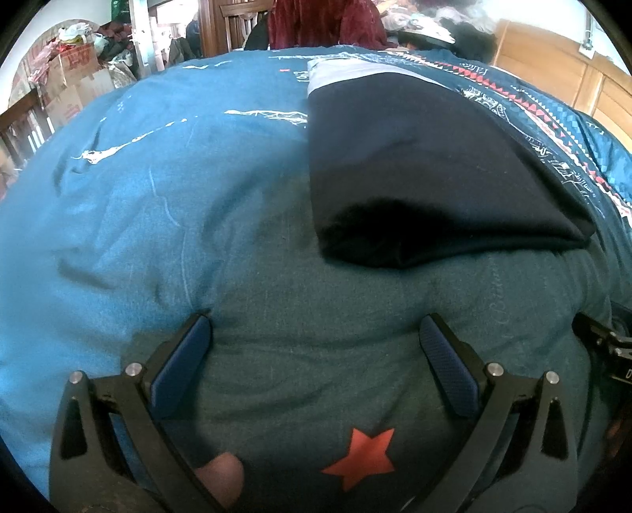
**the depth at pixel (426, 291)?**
103 millimetres.

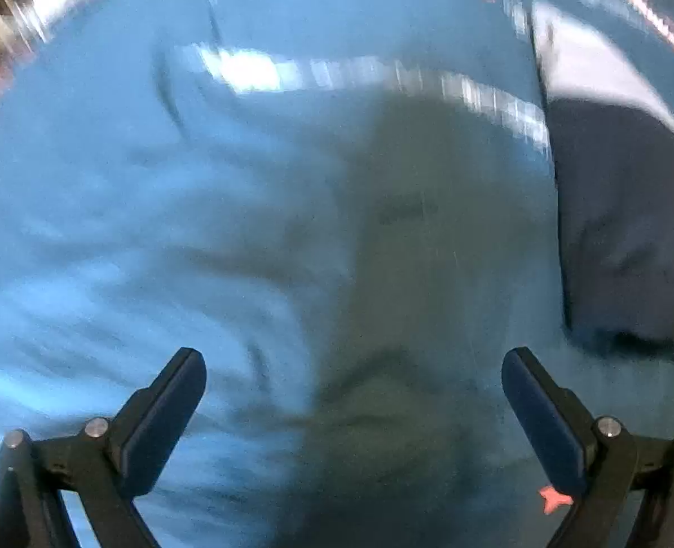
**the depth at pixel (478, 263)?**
177 millimetres.

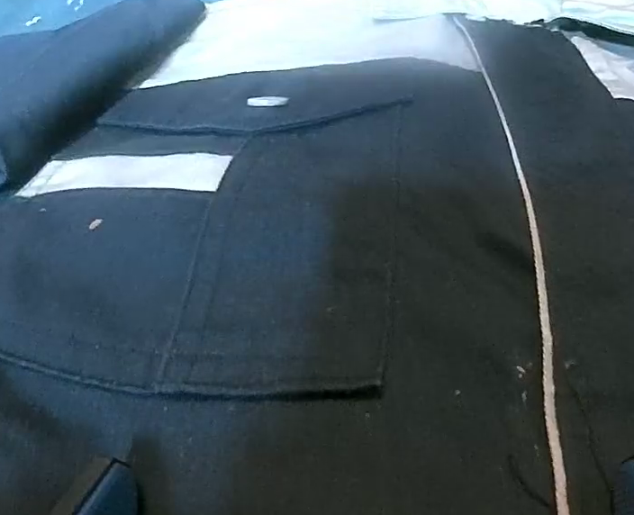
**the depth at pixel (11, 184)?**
186 millimetres.

